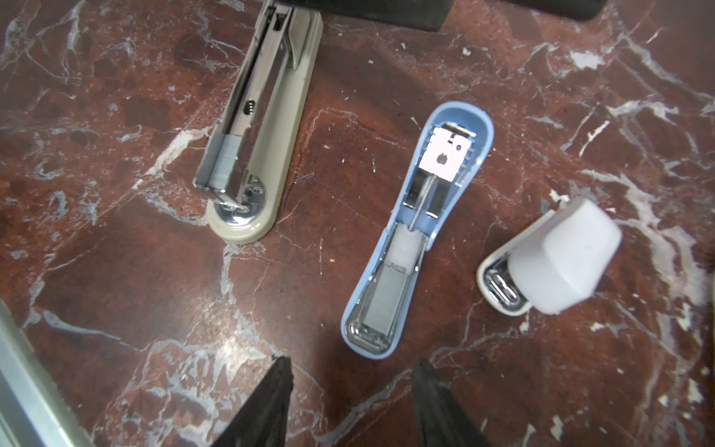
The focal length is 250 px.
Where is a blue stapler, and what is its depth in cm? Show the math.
Pixel: (458, 132)
Opposite edges: (355, 351), (472, 105)
Apparent size = sqrt((472 - 355)^2 + (351 - 105)^2) = 272 px
True size: about 11.2 cm
Distance from the camera = focal length * true size / apparent size = 250 * 11.2 / 272 = 10.3 cm
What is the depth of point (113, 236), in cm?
14.0
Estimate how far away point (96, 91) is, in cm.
16.5
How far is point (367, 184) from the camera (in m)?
0.145
